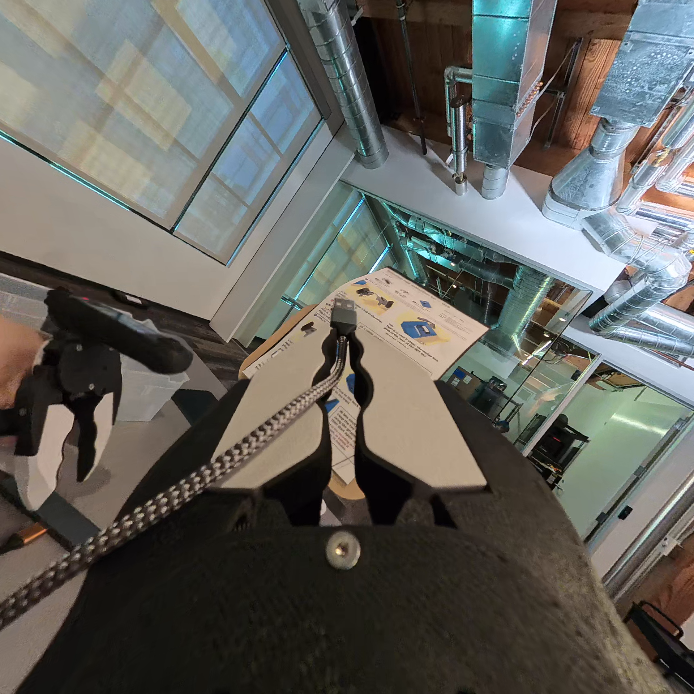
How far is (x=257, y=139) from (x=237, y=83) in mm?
454

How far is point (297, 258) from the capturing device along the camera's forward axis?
3.777 metres

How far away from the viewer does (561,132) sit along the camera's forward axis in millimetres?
2533

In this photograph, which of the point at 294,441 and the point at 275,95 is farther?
the point at 275,95

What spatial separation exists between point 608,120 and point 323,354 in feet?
8.368

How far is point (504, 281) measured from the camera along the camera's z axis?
418.7 cm

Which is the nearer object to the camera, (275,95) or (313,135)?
(275,95)

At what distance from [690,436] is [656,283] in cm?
193.8

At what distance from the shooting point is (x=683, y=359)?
9.844ft

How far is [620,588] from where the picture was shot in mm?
3222

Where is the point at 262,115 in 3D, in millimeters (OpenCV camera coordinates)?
(-830, -2287, 2876)

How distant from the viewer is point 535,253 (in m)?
2.529

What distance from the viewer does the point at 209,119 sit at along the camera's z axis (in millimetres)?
2570

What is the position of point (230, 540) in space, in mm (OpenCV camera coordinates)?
(-21, 34, 52)

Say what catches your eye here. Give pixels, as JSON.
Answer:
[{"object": "braided cable", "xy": [265, 432]}]

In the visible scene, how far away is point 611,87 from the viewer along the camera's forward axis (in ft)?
4.931

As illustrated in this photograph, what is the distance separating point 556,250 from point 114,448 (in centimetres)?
310.1

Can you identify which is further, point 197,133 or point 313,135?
point 313,135
